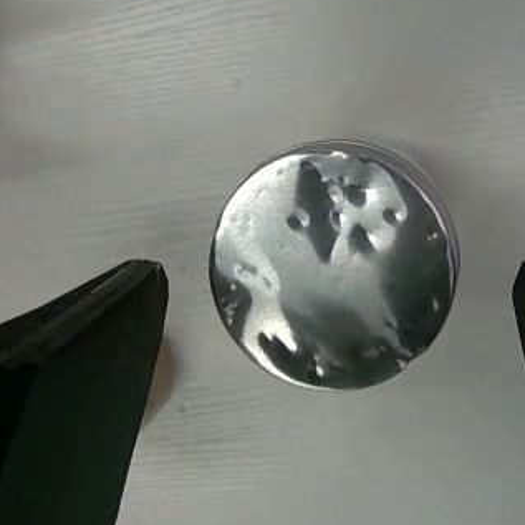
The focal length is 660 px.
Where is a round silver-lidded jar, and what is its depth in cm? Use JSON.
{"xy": [333, 252], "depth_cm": 14.6}
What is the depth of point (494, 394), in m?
0.293
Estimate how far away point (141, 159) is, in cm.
30.2
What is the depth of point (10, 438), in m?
0.083
